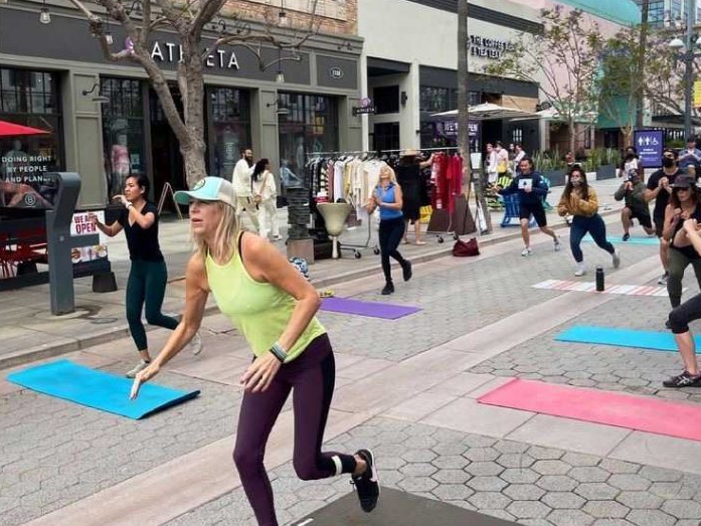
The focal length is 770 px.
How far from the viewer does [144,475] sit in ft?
15.8

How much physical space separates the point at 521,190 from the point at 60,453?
30.8 ft

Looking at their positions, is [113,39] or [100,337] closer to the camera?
[100,337]

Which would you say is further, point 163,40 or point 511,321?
point 163,40

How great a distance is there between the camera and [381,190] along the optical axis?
10.6 metres

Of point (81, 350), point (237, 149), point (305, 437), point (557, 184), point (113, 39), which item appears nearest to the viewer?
point (305, 437)

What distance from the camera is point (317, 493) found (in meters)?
4.47

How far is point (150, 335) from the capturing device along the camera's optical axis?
8737mm

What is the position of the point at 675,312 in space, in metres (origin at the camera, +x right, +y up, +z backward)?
(2.42, -0.36, -5.83)

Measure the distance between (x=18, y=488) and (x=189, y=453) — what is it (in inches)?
41.2

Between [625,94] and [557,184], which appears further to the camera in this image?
[625,94]

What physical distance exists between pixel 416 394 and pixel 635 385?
5.64ft

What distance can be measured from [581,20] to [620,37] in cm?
943

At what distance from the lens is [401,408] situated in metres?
5.86

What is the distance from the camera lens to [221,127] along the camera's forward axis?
72.0 ft

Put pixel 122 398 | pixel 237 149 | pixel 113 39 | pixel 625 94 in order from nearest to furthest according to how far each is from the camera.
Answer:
pixel 122 398, pixel 113 39, pixel 237 149, pixel 625 94

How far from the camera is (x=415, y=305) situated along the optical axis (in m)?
9.89

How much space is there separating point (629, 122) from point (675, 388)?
43545 millimetres

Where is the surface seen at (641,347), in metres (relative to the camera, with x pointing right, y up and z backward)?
(2.73, -0.79, -7.37)

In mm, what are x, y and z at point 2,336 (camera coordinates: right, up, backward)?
(-3842, -808, -8493)

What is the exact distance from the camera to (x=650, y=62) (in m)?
35.0

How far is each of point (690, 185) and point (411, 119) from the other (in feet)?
75.5

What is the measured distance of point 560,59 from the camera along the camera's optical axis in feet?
111
